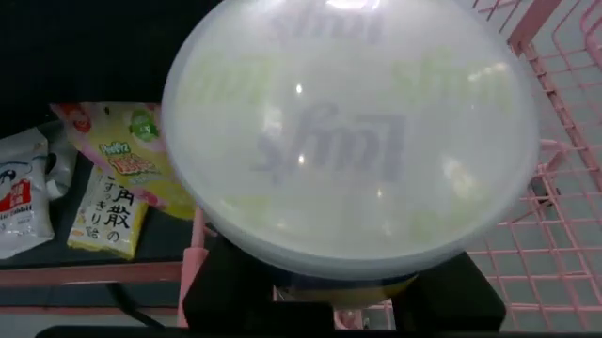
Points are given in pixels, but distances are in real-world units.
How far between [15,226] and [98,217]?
6.44 inches

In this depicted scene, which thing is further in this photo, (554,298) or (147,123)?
(554,298)

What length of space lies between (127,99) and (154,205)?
16.6 cm

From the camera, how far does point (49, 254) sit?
0.500 meters

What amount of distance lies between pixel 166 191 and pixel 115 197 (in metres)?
0.157

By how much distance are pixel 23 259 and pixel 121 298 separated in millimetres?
447

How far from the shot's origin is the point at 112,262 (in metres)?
0.462

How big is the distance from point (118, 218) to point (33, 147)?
0.792ft

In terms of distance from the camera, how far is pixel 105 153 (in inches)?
14.06

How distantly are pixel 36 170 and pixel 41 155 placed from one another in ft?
0.097

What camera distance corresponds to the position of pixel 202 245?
0.205 metres

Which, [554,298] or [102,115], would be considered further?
[554,298]

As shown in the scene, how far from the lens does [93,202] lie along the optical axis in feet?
1.599

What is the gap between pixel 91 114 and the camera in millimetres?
339

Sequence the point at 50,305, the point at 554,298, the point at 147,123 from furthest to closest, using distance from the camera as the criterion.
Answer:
1. the point at 50,305
2. the point at 554,298
3. the point at 147,123

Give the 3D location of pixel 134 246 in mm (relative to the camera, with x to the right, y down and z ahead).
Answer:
(-244, 111, 458)

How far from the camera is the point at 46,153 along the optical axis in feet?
1.783

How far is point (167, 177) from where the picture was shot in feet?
1.177

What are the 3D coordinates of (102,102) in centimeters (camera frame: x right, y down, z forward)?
(-20.7, -7.2, 32.5)

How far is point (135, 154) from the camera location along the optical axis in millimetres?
337

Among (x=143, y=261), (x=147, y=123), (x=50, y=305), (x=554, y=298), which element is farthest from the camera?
(x=50, y=305)

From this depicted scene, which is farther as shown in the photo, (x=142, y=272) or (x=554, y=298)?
(x=554, y=298)

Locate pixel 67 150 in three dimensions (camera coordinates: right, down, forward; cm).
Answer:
(-42.8, -3.8, 57.1)
